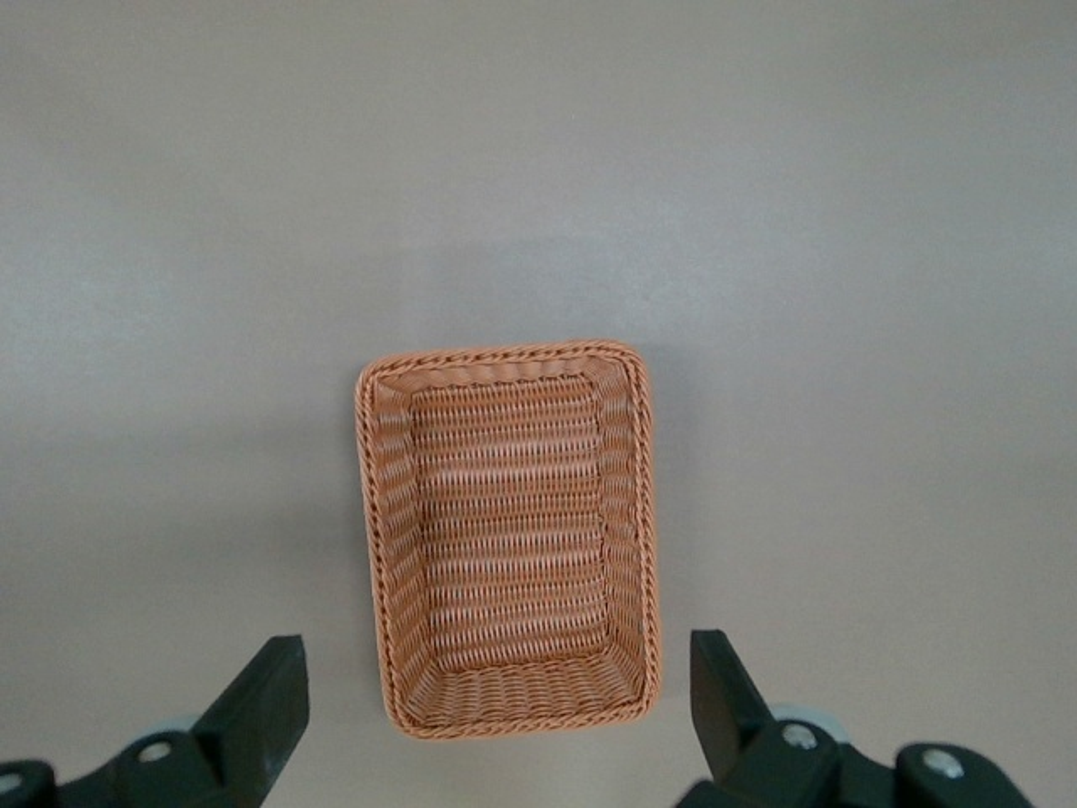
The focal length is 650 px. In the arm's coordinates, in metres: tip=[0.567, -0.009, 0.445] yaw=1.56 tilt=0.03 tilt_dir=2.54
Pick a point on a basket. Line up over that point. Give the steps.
Basket: pixel (507, 455)
Going straight down, the gripper lands at: (518, 428)
Error right in the picture ~ -0.010 m
Error up in the picture ~ -0.026 m
Picture right, in the arm's axes = (cos(yaw), sin(yaw)) = (cos(1.56), sin(1.56)) = (0.011, 1.000)
Picture up, in the arm's axes = (-sin(yaw), cos(yaw)) = (-1.000, 0.011)
Move = error right * picture right + error up * picture up = -0.010 * (0.011, 1.000) + (-0.026) * (-1.000, 0.011) = (0.026, -0.010) m
Target = tip + move = (0.567, -0.009) + (0.026, -0.010) = (0.593, -0.019) m
Distance to move = sqrt(0.026**2 + (-0.010)**2) = 0.028 m
Lined up before the move (within 0.02 m)? 0.028 >= 0.02, so no
